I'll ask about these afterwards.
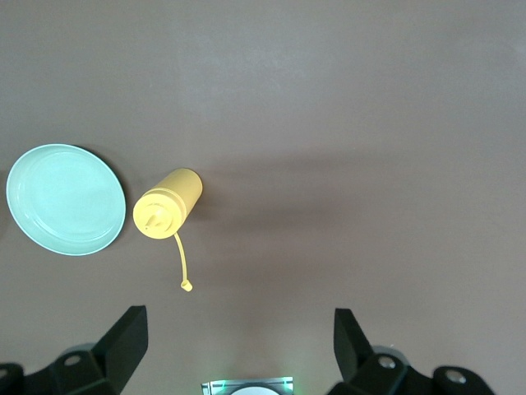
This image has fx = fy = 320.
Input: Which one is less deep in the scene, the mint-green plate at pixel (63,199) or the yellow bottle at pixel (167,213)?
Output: the yellow bottle
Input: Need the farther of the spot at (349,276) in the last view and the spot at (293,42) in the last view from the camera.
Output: the spot at (349,276) in the last view
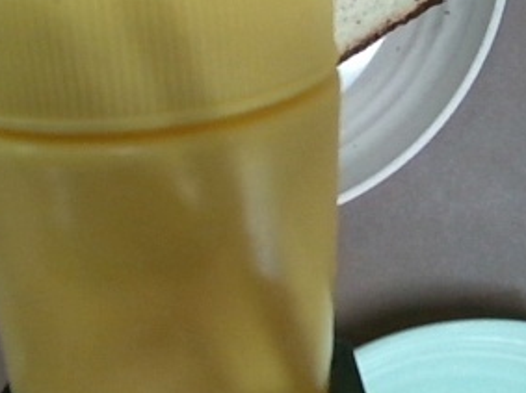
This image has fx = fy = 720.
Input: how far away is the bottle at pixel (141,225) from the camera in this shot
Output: about 8.7 centimetres
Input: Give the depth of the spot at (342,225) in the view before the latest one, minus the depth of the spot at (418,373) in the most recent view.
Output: 32.1 centimetres
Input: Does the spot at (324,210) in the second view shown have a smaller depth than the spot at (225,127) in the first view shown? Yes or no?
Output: yes
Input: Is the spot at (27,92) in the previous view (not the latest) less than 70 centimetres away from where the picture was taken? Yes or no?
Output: yes
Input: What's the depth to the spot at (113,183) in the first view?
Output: about 54.7 centimetres
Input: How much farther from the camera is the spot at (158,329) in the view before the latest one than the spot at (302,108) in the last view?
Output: 54.9 centimetres
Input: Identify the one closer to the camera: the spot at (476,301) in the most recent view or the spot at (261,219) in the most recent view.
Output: the spot at (261,219) in the most recent view
